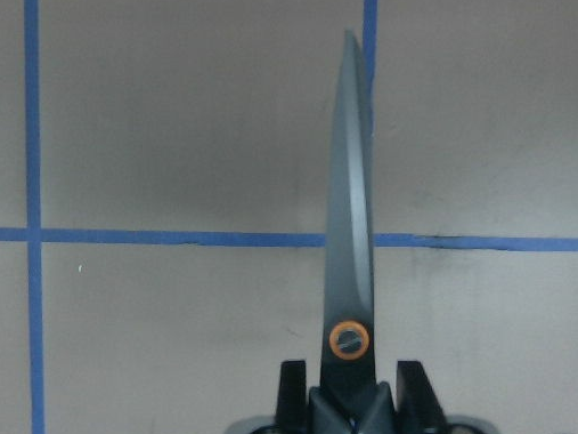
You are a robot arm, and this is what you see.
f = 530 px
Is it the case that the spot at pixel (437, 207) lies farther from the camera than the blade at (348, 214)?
Yes

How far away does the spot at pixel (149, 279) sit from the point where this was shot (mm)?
~396mm

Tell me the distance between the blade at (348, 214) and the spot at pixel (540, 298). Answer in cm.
~31.2cm

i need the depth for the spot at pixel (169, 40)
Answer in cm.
~37.7cm

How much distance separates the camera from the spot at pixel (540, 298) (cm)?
~39.5cm

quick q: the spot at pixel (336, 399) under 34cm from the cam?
Yes

